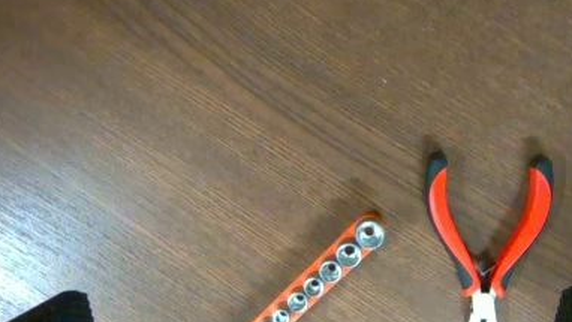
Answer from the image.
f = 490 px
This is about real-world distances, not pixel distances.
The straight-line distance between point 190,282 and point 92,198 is 8 centimeters.
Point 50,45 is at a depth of 31 centimeters.
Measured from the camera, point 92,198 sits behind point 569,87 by 5 centimeters.
